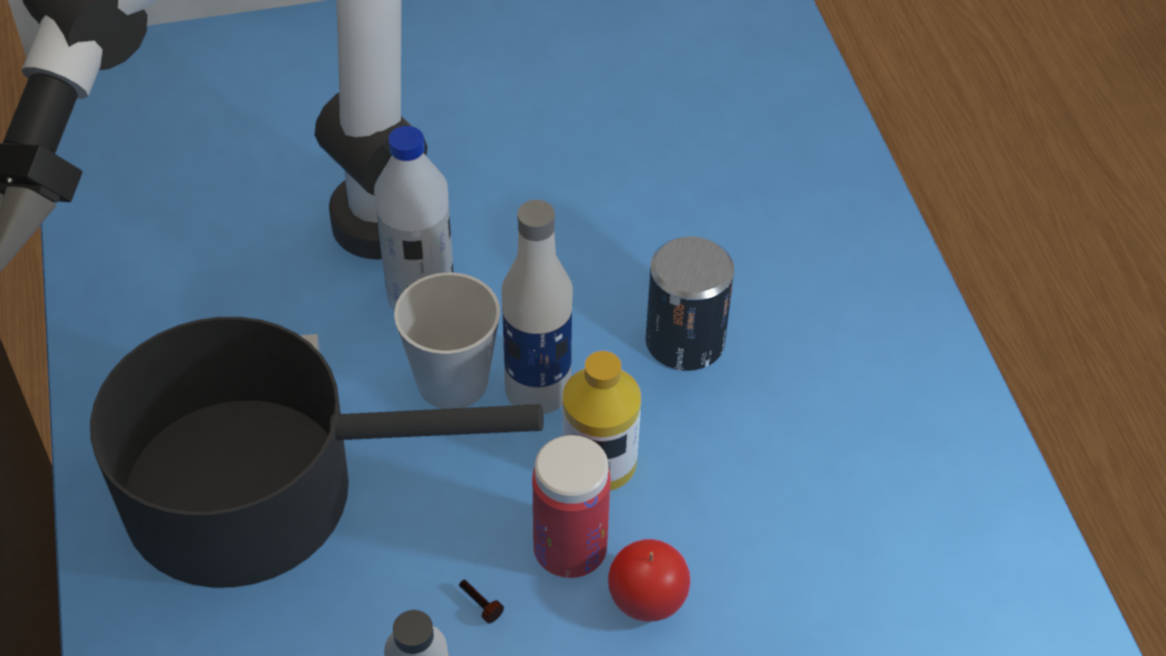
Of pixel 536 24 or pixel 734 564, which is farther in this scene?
pixel 536 24

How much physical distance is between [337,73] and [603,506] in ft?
2.211

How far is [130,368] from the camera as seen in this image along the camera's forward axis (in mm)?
1403

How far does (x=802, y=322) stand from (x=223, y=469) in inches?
21.55

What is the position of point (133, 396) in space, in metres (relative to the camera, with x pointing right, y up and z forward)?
(-0.382, -0.058, 1.423)

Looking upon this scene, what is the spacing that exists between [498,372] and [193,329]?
28.0 centimetres

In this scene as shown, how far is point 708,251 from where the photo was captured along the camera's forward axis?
1.483 metres

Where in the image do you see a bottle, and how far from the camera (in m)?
(605, 412), 1.375 m

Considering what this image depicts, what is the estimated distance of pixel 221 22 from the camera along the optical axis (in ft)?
6.022

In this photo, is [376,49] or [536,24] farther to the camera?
[536,24]

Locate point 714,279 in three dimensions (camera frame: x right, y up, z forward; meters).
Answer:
(0.115, 0.043, 1.463)

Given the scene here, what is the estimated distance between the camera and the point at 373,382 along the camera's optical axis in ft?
5.001

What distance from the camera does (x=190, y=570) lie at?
4.489 ft

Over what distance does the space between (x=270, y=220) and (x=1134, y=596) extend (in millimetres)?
1456

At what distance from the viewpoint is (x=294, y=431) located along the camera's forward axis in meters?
1.483

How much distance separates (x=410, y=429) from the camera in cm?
134.3

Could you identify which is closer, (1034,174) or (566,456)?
(566,456)

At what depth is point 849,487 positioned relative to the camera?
1.458m
